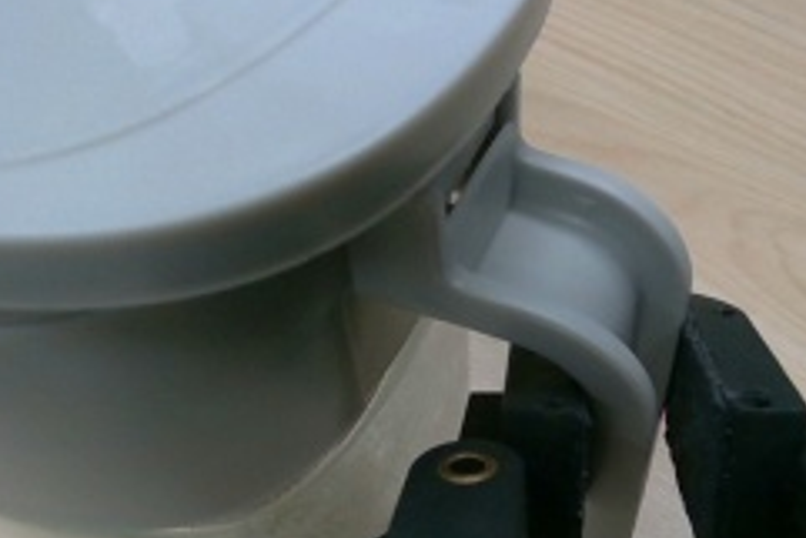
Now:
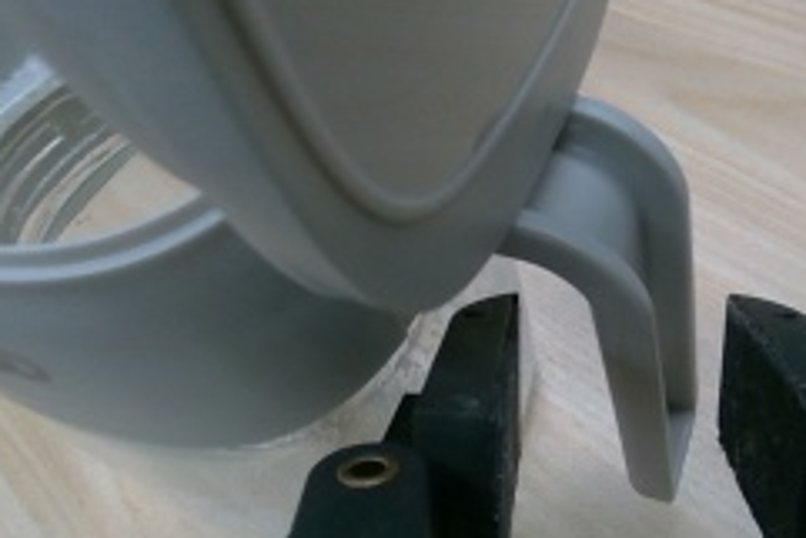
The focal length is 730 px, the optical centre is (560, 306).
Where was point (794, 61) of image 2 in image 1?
[627, 109]
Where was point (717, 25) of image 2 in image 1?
[559, 66]
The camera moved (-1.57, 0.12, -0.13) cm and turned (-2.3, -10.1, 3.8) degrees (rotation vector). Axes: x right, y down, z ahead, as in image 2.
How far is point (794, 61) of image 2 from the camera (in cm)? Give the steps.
Match in image 1: (627, 109)
Lens distortion: small
Without the rotation = (627, 109) rotated by (2.3, 10.1, -3.8) degrees = (747, 62)
Shift in x = 747 − 794 = -47 px
Pixels from centre = 747 − 560 = 187 px
Depth = (focal length × move right − pixels from centre × move ahead) ÷ shift = (730 × (-1.57) − 187 × (-0.13)) ÷ (-47) = (-1146.1 − (-24.31)) ÷ (-47) = -1121.79 ÷ (-47) = 23.9 cm
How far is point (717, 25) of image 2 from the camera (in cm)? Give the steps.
Match in image 1: (559, 66)
Lens distortion: small
Without the rotation = (559, 66) rotated by (2.3, 10.1, -3.8) degrees = (672, 26)
Shift in x = 672 − 717 = -45 px
Pixels from centre = 672 − 560 = 112 px
Depth = (focal length × move right − pixels from centre × move ahead) ÷ shift = (730 × (-1.57) − 112 × (-0.13)) ÷ (-45) = (-1146.1 − (-14.56)) ÷ (-45) = -1131.54 ÷ (-45) = 25.1 cm
